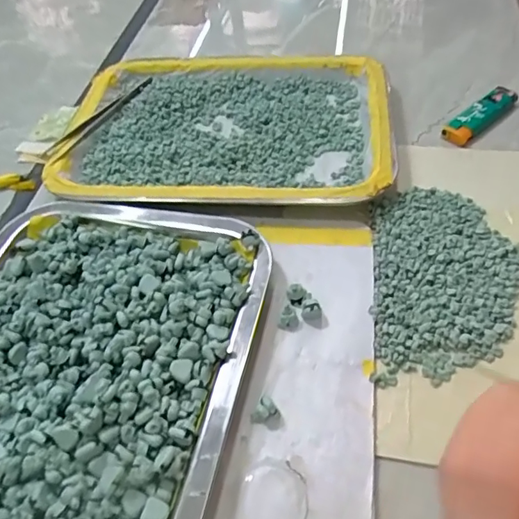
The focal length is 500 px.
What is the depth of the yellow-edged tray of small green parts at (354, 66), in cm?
40.4
